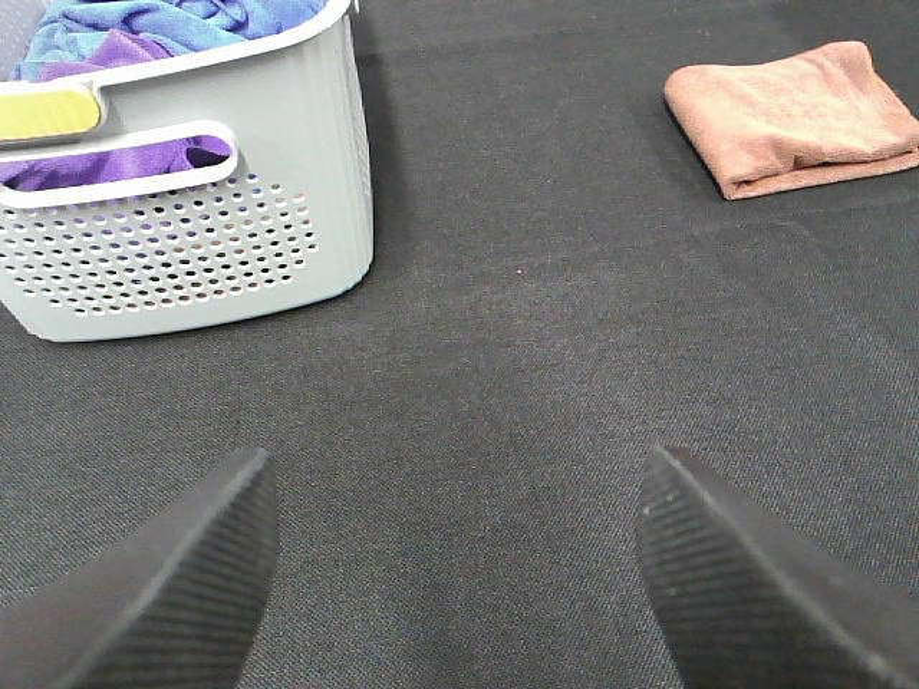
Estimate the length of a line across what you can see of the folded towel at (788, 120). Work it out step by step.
Real size ≈ 17.1 cm
Endpoints: (687, 137), (901, 102)
Apparent size = √((901 - 687)² + (137 - 102)²) = 217 px
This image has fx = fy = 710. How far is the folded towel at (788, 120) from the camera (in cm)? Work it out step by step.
Depth = focal length · real size / apparent size = 710 · 17.1 / 217 = 55.9 cm
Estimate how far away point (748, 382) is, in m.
0.423
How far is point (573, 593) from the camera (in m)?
0.349
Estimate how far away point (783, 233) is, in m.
0.502
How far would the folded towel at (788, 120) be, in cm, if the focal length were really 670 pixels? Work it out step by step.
Depth = focal length · real size / apparent size = 670 · 17.1 / 217 = 52.8 cm
